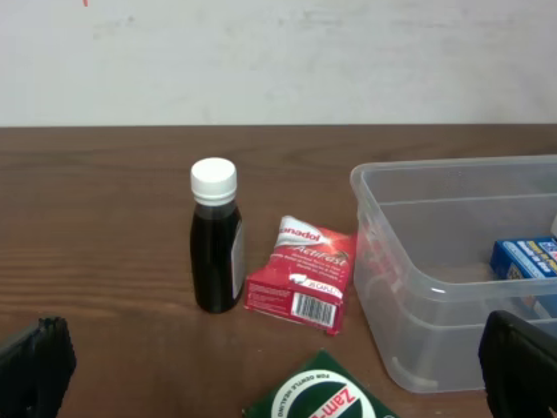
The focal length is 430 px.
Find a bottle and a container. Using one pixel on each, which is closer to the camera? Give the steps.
Bottle: pixel (217, 221), depth: about 28.3 cm
Container: pixel (439, 207), depth: about 31.2 cm
Depths: 28.3 < 31.2
Closer: bottle
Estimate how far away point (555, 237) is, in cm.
33.3
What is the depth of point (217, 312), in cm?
32.0
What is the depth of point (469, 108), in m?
0.613
